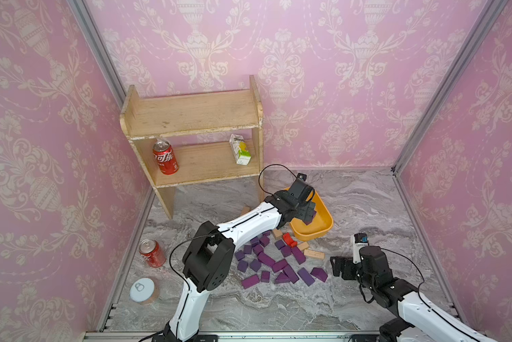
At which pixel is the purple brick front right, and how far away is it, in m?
(308, 279), 0.887 m
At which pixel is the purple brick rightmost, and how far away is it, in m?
(319, 273), 0.880 m
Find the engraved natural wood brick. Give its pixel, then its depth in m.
(307, 253), 0.941 m
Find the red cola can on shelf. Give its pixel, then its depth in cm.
(164, 155), 83.9 cm
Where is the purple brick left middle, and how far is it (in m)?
(242, 265), 0.908 m
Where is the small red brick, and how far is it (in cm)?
(287, 237), 98.3 cm
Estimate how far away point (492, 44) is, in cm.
75.5
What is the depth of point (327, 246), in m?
0.975
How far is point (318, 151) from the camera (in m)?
1.177
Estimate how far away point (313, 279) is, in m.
0.884
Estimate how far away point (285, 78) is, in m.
0.912
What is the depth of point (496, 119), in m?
0.746
